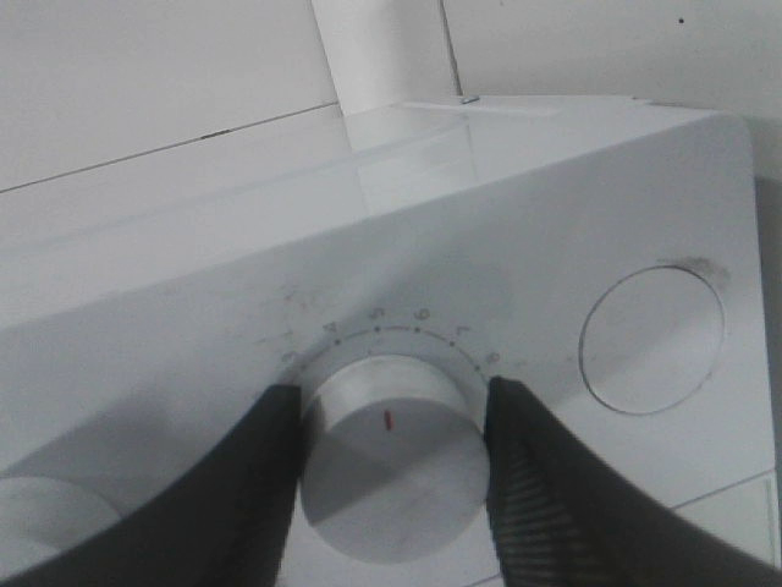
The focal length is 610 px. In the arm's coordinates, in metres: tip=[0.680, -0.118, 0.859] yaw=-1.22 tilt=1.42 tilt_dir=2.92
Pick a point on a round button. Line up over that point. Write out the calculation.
Round button: pixel (650, 341)
Going straight down, the gripper lands at: (391, 428)
Gap right in the image ≈ -0.002 m
Gap up in the image ≈ -0.011 m (measured parallel to the ground, though from here the point appears above the landing spot)
Image right, in the arm's axes = (cos(yaw), sin(yaw)) = (cos(-1.22), sin(-1.22)) = (0.344, -0.939)
Image up, in the arm's axes = (-sin(yaw), cos(yaw)) = (0.939, 0.344)
Move = gap right · image right + gap up · image up = -0.002 · (0.344, -0.939) + (-0.011) · (0.939, 0.344) = (-0.011, -0.002) m
New position = tip + move = (0.680, -0.118) + (-0.011, -0.002) = (0.669, -0.120) m
Length of the move = √((-0.011)² + (-0.002)²) = 0.011 m
Lined up already (within 0.02 m)? 0.011 < 0.02, so yes
